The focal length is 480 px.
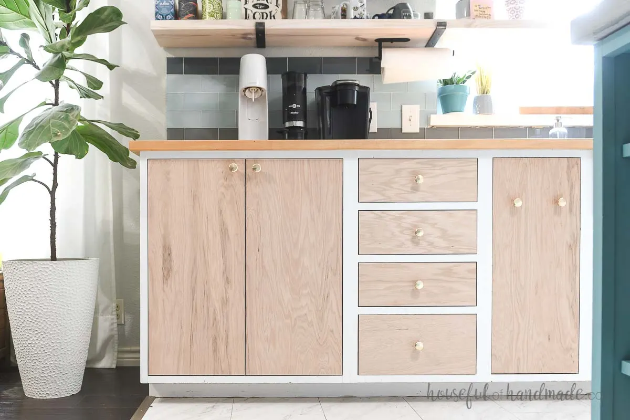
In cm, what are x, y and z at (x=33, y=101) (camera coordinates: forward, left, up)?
(216, 126, 48)

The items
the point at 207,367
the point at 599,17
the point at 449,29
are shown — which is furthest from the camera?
the point at 449,29

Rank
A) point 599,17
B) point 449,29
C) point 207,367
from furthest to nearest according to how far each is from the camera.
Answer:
point 449,29, point 207,367, point 599,17

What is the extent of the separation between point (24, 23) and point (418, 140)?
1.46 m

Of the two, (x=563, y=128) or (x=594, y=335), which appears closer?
(x=594, y=335)

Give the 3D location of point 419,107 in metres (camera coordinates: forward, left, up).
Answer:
(2.25, -0.49, 0.48)

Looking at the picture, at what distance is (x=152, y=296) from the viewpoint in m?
1.72

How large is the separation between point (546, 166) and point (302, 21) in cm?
114

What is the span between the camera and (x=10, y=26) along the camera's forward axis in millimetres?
1703

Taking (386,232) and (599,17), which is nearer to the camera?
(599,17)

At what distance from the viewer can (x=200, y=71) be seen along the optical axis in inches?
88.4

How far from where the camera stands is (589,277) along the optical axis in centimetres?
173

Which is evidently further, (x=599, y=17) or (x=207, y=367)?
(x=207, y=367)

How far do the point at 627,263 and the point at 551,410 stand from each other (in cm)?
127

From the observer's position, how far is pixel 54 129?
1535mm

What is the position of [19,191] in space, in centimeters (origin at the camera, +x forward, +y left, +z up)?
(216, 132, 8)

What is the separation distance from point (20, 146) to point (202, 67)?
0.97m

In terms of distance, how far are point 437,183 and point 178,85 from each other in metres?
1.27

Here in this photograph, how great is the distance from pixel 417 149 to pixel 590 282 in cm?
78

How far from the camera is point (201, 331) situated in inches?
68.0

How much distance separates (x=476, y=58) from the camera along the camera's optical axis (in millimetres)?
2287

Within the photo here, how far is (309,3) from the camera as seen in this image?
7.09 feet

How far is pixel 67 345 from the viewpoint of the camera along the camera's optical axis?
1.78 metres
